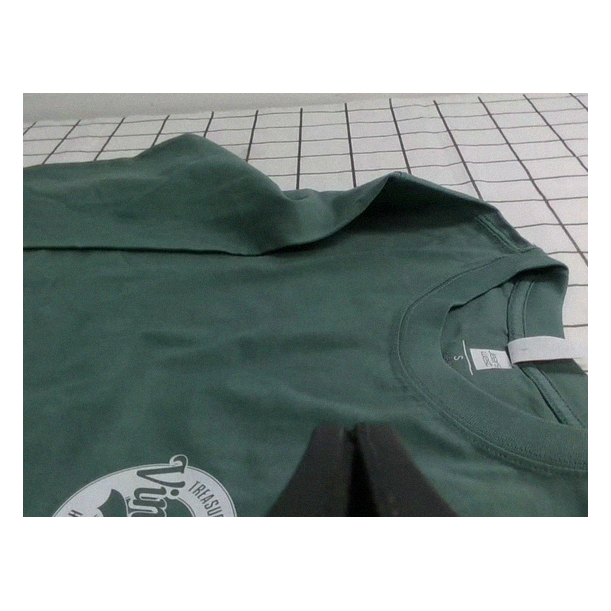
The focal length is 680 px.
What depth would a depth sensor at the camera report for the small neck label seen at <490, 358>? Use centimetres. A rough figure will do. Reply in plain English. The small neck label seen at <490, 358> is at a depth of 37 centimeters.
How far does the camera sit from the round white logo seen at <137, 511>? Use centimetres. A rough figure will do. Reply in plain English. The depth at the round white logo seen at <137, 511> is 30 centimeters.
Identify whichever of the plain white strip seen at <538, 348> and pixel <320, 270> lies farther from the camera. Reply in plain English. Depth comparison of the plain white strip seen at <538, 348> and pixel <320, 270>: the farther is pixel <320, 270>.
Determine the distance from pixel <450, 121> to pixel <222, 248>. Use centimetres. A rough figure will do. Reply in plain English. The straight-line distance between pixel <450, 121> and pixel <222, 248> is 31 centimeters.
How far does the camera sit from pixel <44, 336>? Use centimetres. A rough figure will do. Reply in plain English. Looking through the camera, pixel <44, 336> is about 41 centimeters away.
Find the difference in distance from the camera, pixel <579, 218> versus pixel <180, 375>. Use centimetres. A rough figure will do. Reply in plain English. Compared with pixel <180, 375>, pixel <579, 218> is farther from the lens by 12 centimeters.
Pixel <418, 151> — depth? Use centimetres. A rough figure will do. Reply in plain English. The camera is separated from pixel <418, 151> by 61 centimeters.
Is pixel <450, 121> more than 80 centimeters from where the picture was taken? no
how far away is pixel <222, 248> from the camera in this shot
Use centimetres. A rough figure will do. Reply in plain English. Measured from the camera, pixel <222, 248> is 48 centimeters away.
